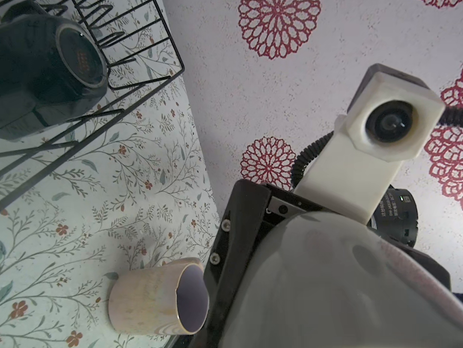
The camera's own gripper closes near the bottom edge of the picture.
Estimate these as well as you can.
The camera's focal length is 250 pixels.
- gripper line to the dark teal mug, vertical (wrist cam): up by 8.7 centimetres
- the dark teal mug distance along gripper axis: 16.2 centimetres
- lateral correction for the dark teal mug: left
